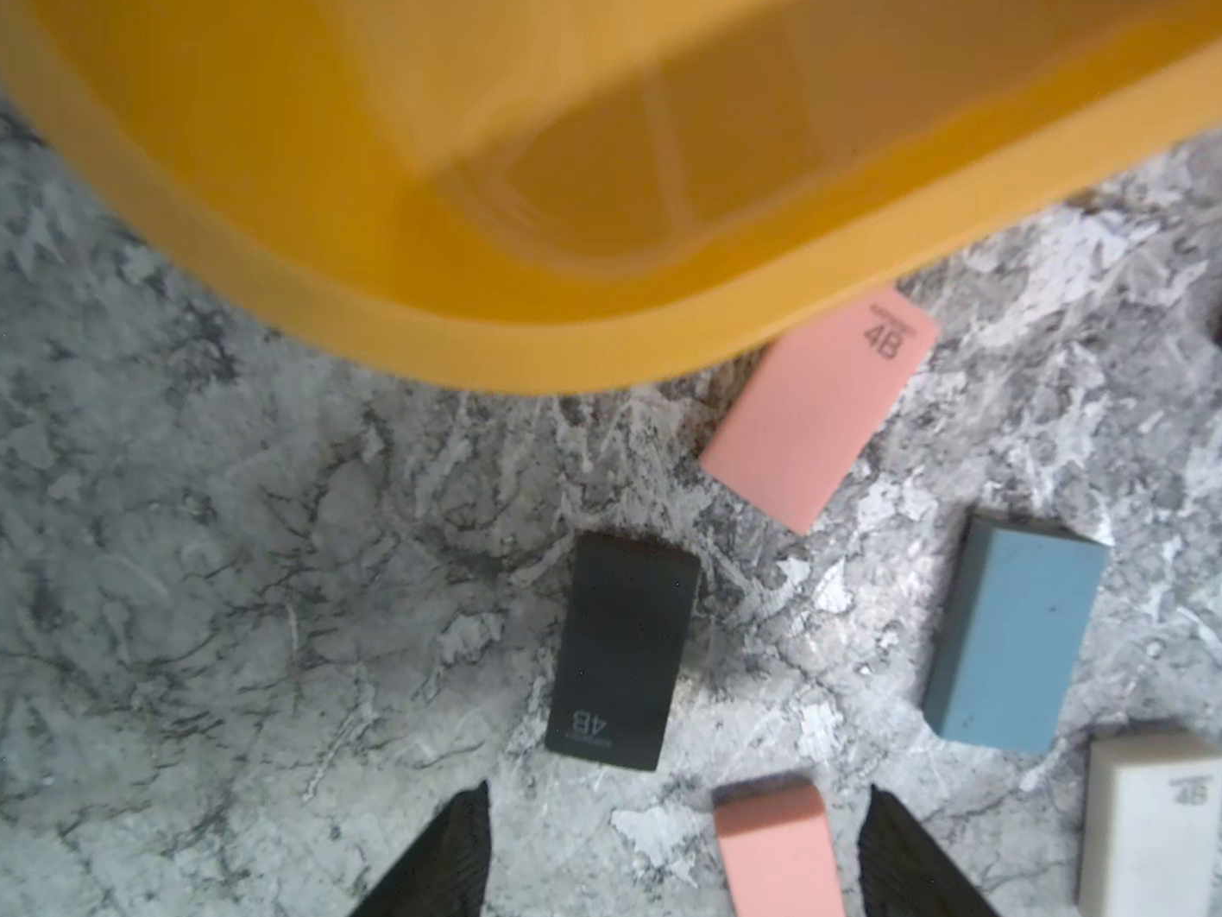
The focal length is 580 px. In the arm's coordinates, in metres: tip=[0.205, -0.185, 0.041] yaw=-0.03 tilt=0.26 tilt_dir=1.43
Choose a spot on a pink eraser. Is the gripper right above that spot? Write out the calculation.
Pink eraser: pixel (784, 888)
Spot straight below the gripper: (658, 724)
Offset right in the picture: about 0.027 m
Offset up in the picture: about -0.039 m
Picture right, in the arm's axes = (cos(yaw), sin(yaw)) = (cos(-0.03), sin(-0.03)) = (1.000, -0.030)
Picture up, in the arm's axes = (-sin(yaw), cos(yaw)) = (0.030, 1.000)
Move = offset right * picture right + offset up * picture up = 0.027 * (1.000, -0.030) + (-0.039) * (0.030, 1.000) = (0.026, -0.040) m
Goal = tip + move = (0.205, -0.185) + (0.026, -0.040) = (0.231, -0.225) m
Length of the move = sqrt(0.026^2 + (-0.040)^2) = 0.048 m
Lined up (within 0.02 m)? 0.048 >= 0.02, so no
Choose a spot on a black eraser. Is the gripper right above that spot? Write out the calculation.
Black eraser: pixel (623, 650)
Spot straight below the gripper: (658, 724)
Offset right in the picture: about -0.007 m
Offset up in the picture: about 0.015 m
Picture right, in the arm's axes = (cos(yaw), sin(yaw)) = (cos(-0.03), sin(-0.03)) = (1.000, -0.030)
Picture up, in the arm's axes = (-sin(yaw), cos(yaw)) = (0.030, 1.000)
Move = offset right * picture right + offset up * picture up = -0.007 * (1.000, -0.030) + 0.015 * (0.030, 1.000) = (-0.007, 0.015) m
Goal = tip + move = (0.205, -0.185) + (-0.007, 0.015) = (0.198, -0.170) m
Length of the move = sqrt((-0.007)^2 + 0.015^2) = 0.017 m
Lined up (within 0.02 m)? 0.017 < 0.02, so yes
